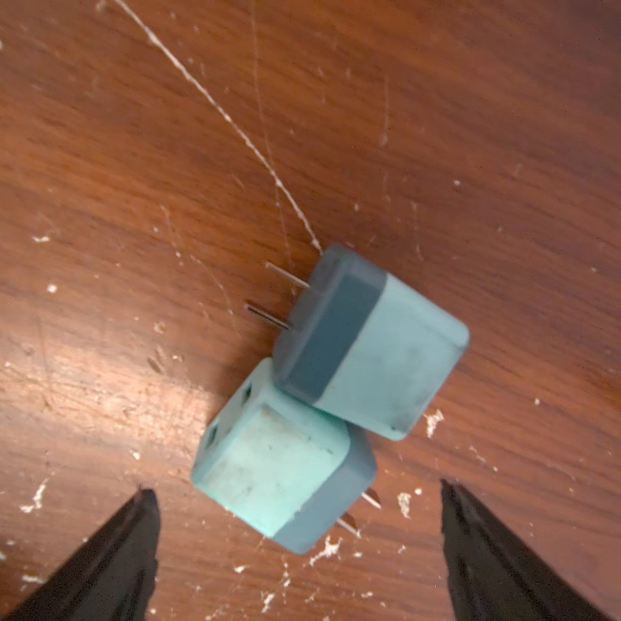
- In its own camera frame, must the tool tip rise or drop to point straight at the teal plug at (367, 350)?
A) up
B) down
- A
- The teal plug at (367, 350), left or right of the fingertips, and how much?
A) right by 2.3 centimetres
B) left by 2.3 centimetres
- A
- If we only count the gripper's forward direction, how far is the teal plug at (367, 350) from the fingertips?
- 2.0 centimetres
